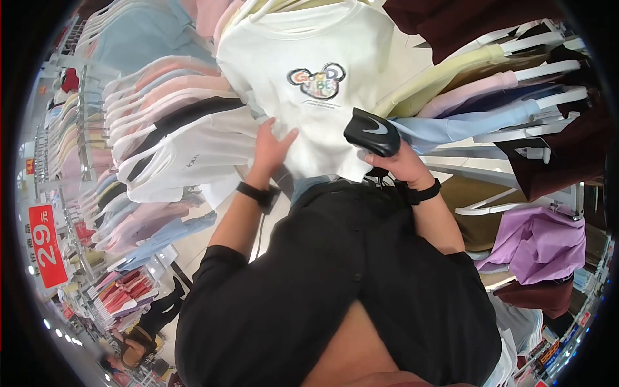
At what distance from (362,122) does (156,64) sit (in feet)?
1.823

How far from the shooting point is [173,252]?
160.0cm

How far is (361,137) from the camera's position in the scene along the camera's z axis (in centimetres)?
30.6

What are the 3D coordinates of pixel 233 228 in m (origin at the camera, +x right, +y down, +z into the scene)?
(-0.170, 0.076, 0.371)

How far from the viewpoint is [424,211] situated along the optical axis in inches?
13.85

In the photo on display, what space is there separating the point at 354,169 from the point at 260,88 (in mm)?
310

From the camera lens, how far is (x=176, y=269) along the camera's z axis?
1.694m

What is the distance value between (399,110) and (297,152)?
1.195 feet

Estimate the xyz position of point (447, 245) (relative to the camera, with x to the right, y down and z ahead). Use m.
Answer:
(0.256, 0.107, 0.320)

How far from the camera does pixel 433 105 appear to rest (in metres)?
0.224

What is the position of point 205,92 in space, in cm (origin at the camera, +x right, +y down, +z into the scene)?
(-28.3, -24.9, 39.8)

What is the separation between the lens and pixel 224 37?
0.274 metres

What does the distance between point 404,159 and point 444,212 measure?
0.139 meters

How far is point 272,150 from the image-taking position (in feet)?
1.319

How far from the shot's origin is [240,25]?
24.7cm

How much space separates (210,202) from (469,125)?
1.718m

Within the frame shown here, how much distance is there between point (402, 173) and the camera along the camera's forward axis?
0.341 m
